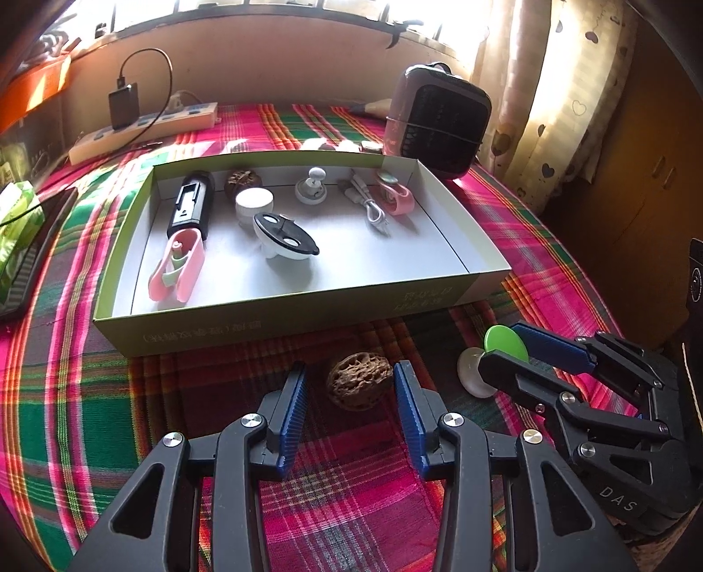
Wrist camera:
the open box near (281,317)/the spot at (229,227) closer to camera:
the open box near (281,317)
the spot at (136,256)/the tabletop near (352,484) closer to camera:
the tabletop near (352,484)
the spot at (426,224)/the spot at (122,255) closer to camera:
the spot at (122,255)
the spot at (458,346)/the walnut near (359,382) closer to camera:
the walnut near (359,382)
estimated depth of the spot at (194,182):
16.3 centimeters
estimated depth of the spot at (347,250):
18.5 centimeters
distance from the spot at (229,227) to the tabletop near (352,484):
17.4 centimeters
